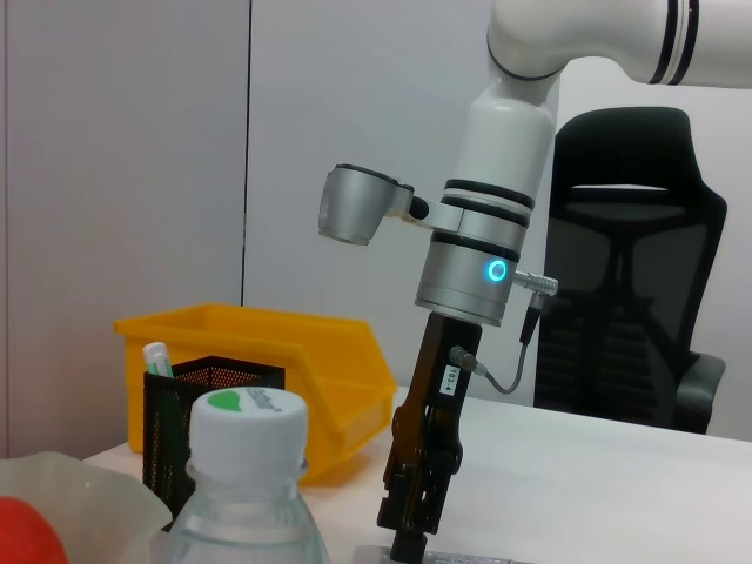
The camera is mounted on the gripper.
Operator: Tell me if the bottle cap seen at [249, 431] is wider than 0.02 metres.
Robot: yes
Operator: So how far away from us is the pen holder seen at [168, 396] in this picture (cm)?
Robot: ~47.9 centimetres
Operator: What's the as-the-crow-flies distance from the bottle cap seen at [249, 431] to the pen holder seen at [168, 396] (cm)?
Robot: ~31.3 centimetres
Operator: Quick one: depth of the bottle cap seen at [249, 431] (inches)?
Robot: ~7.3 inches
